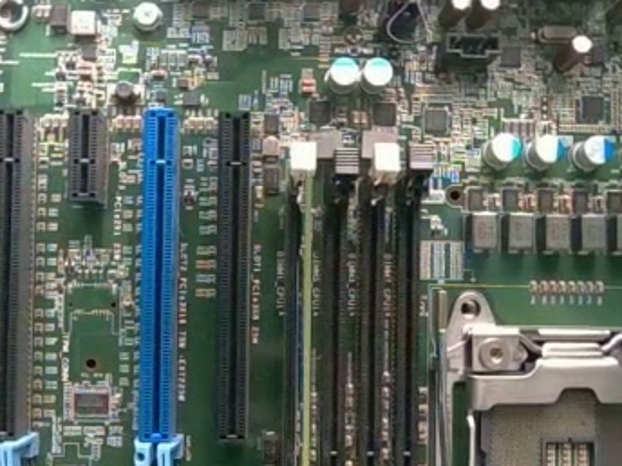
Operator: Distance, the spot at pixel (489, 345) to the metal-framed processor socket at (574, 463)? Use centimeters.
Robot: 4.2 cm
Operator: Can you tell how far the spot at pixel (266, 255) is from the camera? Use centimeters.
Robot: 20.3 cm
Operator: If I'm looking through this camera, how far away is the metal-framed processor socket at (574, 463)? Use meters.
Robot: 0.202 m
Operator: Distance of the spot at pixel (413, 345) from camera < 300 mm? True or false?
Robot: true
